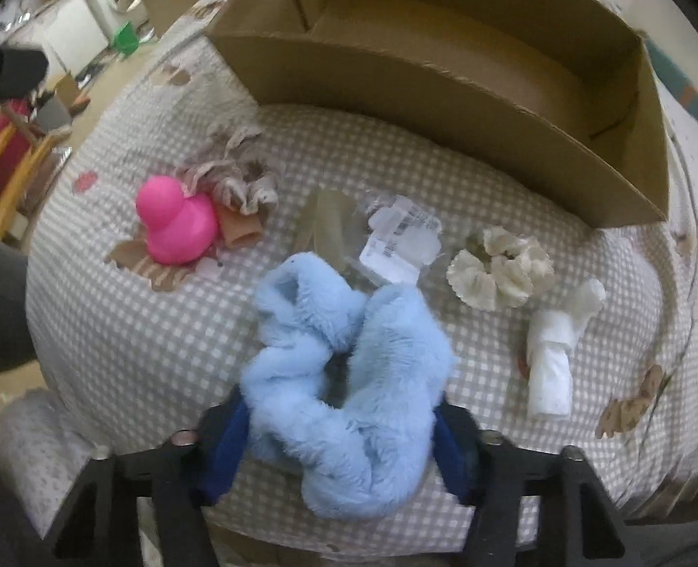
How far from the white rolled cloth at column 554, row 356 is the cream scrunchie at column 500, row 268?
53 millimeters.
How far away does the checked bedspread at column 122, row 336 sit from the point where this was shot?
115 millimeters.
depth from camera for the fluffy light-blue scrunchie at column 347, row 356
105 millimeters.
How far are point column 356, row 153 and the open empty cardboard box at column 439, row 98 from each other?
60 millimeters.
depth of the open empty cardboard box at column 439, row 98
125 millimeters.
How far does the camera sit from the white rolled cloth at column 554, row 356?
120 millimeters.
